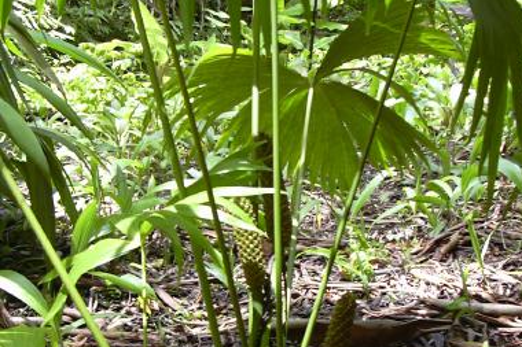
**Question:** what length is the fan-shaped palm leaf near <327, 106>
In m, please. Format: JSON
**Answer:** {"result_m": 0.74}

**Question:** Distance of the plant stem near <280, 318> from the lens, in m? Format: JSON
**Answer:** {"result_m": 2.00}

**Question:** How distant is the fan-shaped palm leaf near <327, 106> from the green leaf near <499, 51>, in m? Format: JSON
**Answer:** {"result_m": 0.99}

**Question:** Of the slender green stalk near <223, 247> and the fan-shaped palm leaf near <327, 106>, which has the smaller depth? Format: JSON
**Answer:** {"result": "slender green stalk"}

